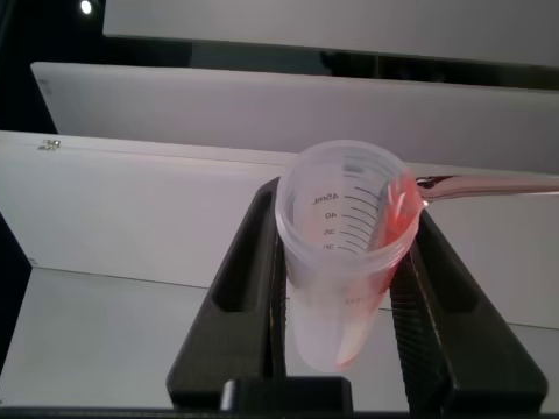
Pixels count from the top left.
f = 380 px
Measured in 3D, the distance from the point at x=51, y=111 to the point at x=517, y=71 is 149.8 centimeters.
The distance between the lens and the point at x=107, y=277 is 112.9 centimeters.
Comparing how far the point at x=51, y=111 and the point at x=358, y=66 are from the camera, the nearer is the point at x=51, y=111.
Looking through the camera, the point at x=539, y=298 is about 86.6 centimeters away.
